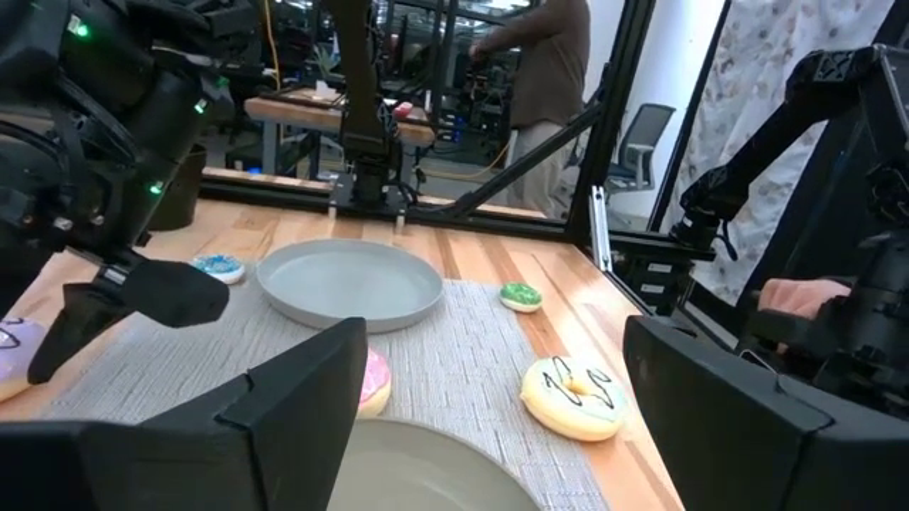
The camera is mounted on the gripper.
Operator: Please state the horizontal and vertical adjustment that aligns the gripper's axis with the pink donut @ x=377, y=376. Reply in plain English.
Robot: 7.0 cm left and 13.8 cm down to line up with the pink donut @ x=377, y=376.
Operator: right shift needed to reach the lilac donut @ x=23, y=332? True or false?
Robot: False
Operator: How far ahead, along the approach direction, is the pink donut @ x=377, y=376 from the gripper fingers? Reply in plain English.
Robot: About 18.9 cm along the axis.
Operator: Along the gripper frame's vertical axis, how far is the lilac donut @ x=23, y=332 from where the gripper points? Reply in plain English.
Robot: The TCP, moving up or down in the gripper's frame to center on the lilac donut @ x=23, y=332, needs to go 9.7 cm down.
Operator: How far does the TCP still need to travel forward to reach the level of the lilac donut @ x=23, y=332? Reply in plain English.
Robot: Estimated 17.8 cm.
